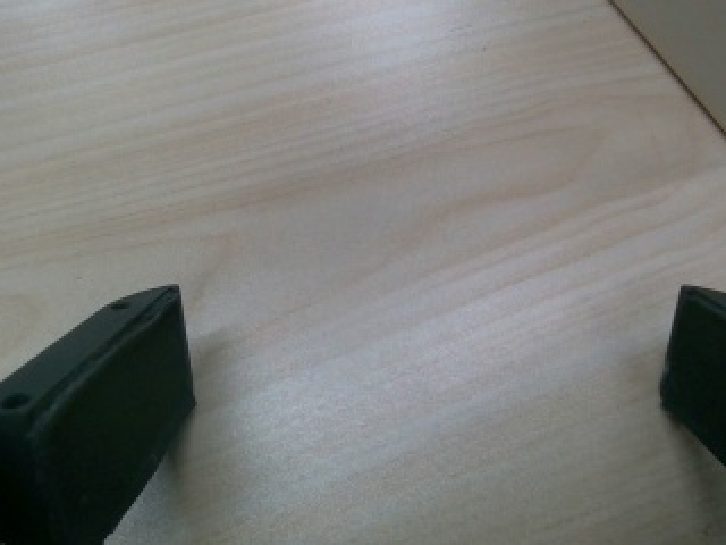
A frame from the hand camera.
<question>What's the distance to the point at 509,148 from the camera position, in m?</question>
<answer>0.165 m.</answer>
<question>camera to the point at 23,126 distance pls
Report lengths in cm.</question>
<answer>Approximately 17.9 cm.</answer>
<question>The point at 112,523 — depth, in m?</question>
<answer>0.072 m, roughly.</answer>
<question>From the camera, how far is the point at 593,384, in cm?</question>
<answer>Depth: 12.6 cm.</answer>
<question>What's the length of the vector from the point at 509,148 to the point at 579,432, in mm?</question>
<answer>It's about 93 mm.</answer>
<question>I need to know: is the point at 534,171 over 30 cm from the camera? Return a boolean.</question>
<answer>False</answer>
